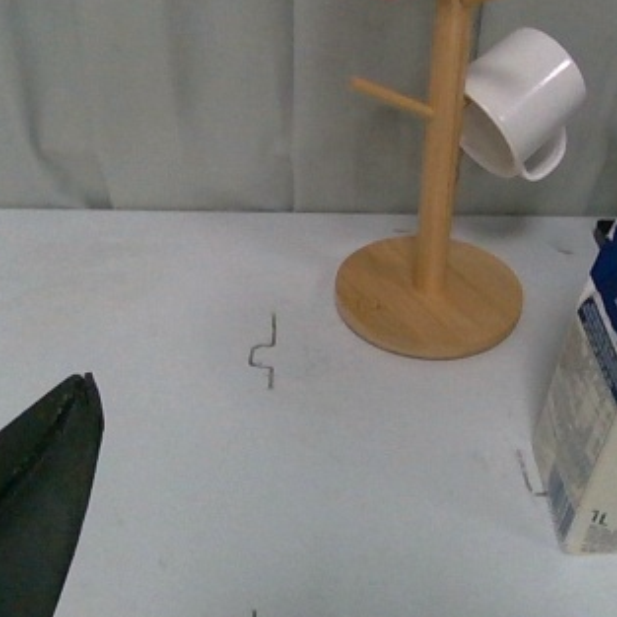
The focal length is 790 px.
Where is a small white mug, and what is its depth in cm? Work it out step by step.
Pixel: (523, 87)
Endpoints: (494, 172), (545, 33)
Span in pixels = √((545 − 494)² + (172 − 33)²) = 148 px
Real span ≈ 8.8 cm
Distance from the camera = focal length × real span / span in pixels = 790 × 8.8 / 148 = 47.0 cm
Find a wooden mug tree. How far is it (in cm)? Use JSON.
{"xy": [426, 294], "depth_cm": 51.5}
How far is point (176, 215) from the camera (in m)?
0.626
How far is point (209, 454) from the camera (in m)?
0.417
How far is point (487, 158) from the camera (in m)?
0.492
